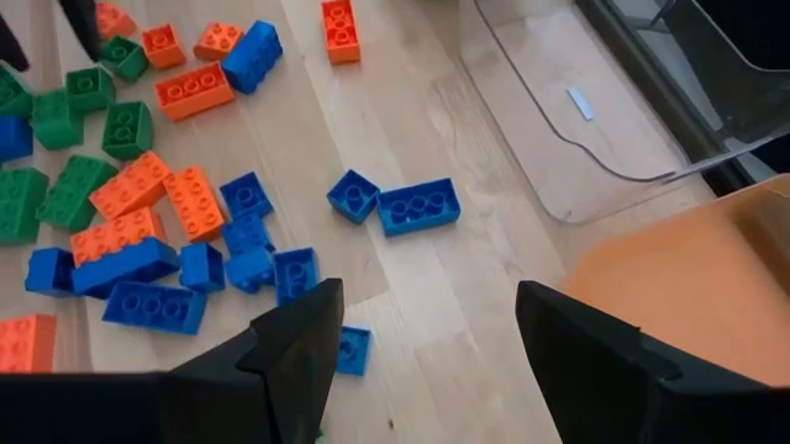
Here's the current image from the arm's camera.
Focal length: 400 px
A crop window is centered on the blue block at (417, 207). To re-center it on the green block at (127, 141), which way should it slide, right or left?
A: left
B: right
A: left
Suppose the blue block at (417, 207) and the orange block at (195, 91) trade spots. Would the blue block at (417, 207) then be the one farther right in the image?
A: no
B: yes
A: no
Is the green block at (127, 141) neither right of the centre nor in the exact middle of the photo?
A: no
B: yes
B: yes
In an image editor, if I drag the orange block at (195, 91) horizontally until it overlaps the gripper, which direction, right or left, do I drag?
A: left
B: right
B: right
